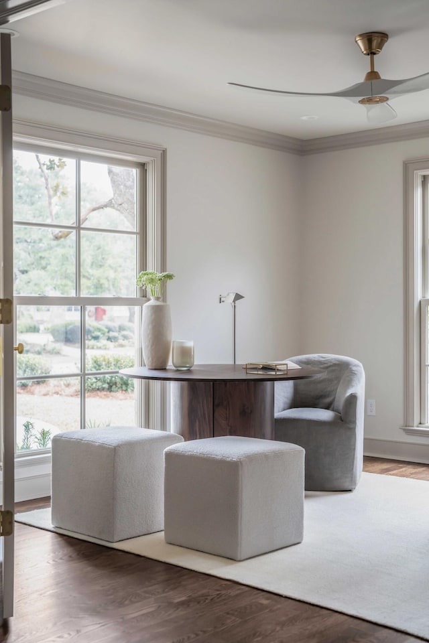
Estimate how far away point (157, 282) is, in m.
4.410
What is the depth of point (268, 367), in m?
4.105
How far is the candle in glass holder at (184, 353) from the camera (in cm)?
418.8
